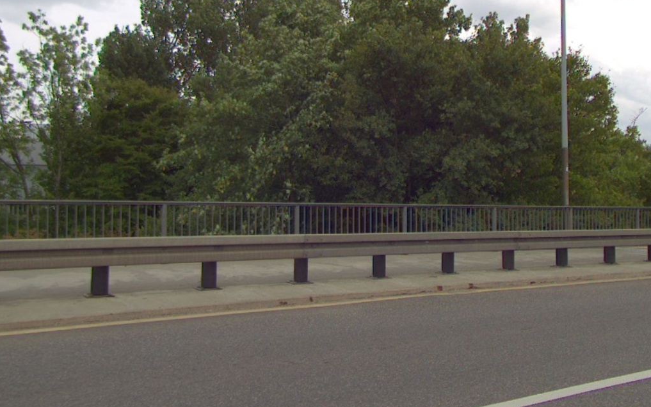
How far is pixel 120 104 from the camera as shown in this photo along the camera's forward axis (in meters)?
37.8

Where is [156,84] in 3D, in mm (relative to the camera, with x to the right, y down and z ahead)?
(-10803, -7355, 40285)

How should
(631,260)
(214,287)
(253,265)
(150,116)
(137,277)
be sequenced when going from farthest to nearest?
1. (150,116)
2. (631,260)
3. (253,265)
4. (137,277)
5. (214,287)

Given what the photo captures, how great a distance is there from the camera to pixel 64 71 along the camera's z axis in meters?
33.2

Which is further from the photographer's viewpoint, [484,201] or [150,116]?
[150,116]

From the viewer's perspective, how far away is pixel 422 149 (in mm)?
17489

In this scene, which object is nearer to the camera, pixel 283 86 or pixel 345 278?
pixel 345 278

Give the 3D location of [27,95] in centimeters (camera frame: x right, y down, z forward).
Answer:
(-1617, -567, 3422)

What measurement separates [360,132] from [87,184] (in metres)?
24.1

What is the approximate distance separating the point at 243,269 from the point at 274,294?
6.63 feet

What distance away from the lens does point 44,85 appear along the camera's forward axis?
36478mm

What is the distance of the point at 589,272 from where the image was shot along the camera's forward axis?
1049 centimetres

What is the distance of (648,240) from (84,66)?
3045 centimetres

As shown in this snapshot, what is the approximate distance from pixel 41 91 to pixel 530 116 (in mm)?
27031

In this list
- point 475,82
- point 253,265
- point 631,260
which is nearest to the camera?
point 253,265

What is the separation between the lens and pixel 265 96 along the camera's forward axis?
18.2 m

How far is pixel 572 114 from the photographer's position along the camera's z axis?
17.6 m

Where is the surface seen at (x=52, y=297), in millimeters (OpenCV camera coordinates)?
(-2963, 978, 6903)

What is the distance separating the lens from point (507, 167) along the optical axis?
55.2 feet

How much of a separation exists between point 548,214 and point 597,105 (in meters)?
6.68

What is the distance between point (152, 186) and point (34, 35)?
1047cm

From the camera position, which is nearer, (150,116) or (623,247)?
(623,247)

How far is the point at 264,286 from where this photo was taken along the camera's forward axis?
26.1ft
